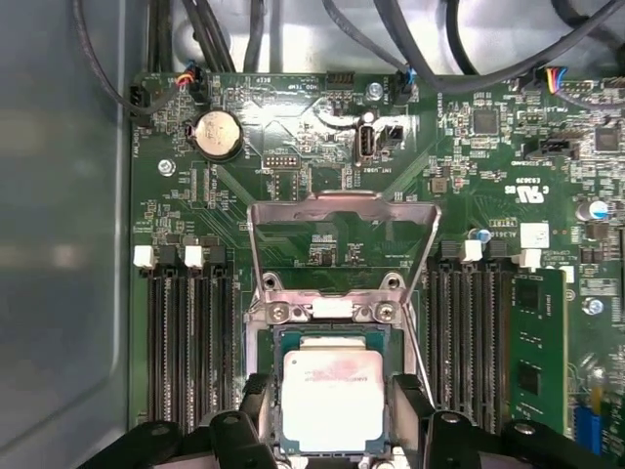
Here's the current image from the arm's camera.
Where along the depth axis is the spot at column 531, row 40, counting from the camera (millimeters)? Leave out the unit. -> 194
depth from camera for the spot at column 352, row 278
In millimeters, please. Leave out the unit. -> 174
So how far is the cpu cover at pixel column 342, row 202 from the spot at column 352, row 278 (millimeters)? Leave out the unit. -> 34
